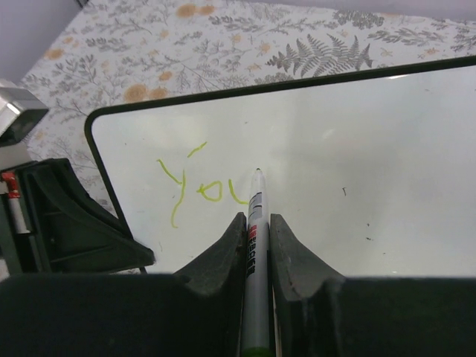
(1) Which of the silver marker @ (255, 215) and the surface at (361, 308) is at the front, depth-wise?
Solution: the surface at (361, 308)
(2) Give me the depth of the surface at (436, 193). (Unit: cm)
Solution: 23.7 cm
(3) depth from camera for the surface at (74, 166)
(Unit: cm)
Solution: 47.9 cm
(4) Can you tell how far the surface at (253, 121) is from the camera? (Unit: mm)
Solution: 230 mm
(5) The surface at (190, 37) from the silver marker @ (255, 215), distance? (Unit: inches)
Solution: 19.6 in
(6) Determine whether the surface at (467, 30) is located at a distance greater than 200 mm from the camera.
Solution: yes
